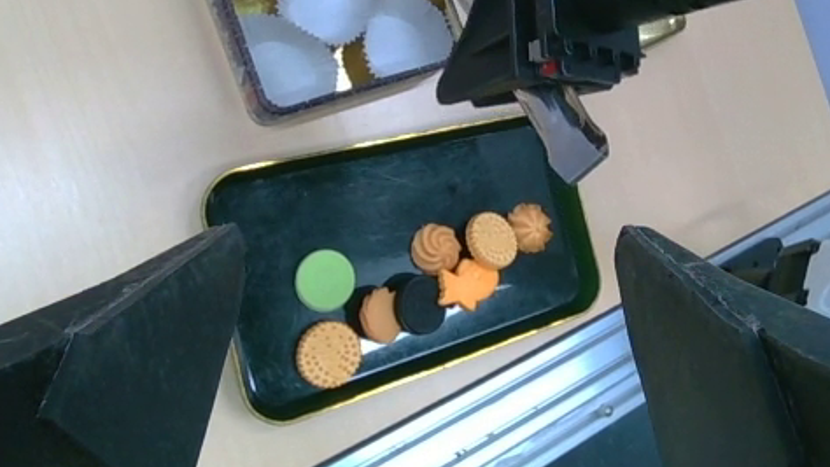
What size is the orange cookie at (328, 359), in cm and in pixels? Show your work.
True span ≈ 4.6 cm
Edge pixels: (328, 322), (328, 387)
Span in pixels = 387 − 322 = 65 px
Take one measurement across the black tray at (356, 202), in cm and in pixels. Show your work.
True span ≈ 18.1 cm
Edge pixels: (379, 144), (429, 370)
Span in pixels = √((429 − 379)² + (370 − 144)²) = 231 px
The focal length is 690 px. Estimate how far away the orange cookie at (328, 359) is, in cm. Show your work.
Depth = focal length × true span / span in pixels = 690 × 4.6 / 65 = 48.8 cm
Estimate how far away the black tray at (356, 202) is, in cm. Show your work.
Depth = focal length × true span / span in pixels = 690 × 18.1 / 231 = 54.1 cm
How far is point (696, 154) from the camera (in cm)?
71.0
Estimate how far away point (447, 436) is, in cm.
54.5
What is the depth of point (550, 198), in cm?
61.6
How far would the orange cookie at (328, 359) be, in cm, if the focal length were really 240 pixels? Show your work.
Depth = focal length × true span / span in pixels = 240 × 4.6 / 65 = 17.0 cm
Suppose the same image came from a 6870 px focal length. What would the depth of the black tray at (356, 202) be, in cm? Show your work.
Depth = focal length × true span / span in pixels = 6870 × 18.1 / 231 = 538.3 cm
